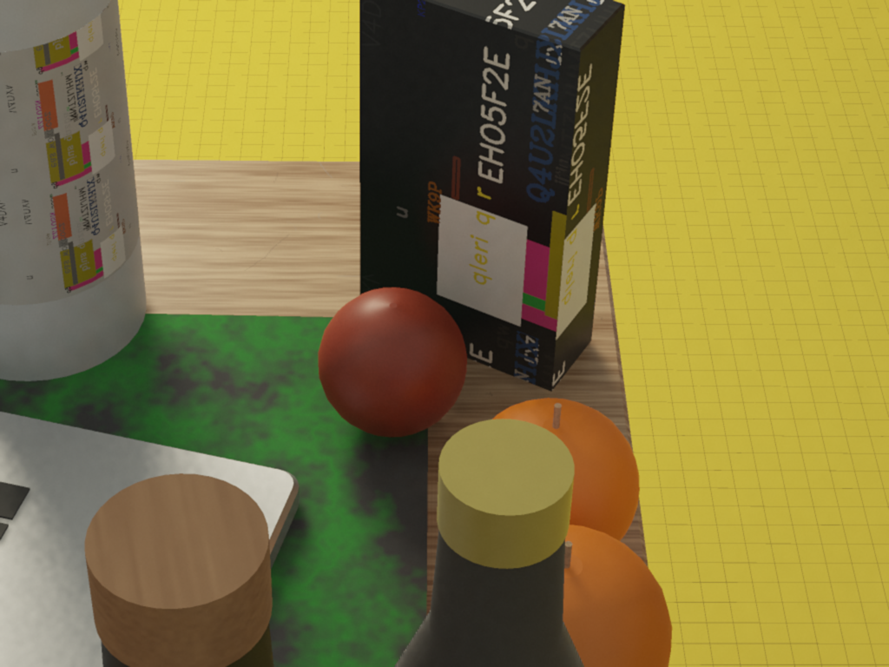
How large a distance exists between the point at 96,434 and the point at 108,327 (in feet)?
0.189

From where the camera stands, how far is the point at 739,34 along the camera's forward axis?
2433mm

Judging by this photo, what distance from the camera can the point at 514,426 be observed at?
0.447 metres

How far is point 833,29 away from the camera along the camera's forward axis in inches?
96.32

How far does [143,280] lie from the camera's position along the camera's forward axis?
2.679ft

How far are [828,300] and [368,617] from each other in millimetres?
1424

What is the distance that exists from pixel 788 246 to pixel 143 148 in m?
0.722

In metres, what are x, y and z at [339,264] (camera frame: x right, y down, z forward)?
(-0.045, -0.030, 0.856)

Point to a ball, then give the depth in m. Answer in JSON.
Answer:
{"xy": [392, 362], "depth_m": 0.734}

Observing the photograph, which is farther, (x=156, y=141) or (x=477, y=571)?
(x=156, y=141)

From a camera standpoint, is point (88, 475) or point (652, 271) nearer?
point (88, 475)

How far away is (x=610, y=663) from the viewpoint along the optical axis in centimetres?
62.6

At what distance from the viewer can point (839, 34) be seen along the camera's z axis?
2439 millimetres

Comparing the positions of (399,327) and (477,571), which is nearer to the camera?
(477,571)

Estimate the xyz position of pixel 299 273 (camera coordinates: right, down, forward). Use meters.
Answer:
(-0.062, -0.026, 0.851)

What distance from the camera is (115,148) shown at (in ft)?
2.464

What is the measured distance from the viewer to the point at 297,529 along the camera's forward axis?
735 millimetres

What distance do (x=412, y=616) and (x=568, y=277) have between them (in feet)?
0.487
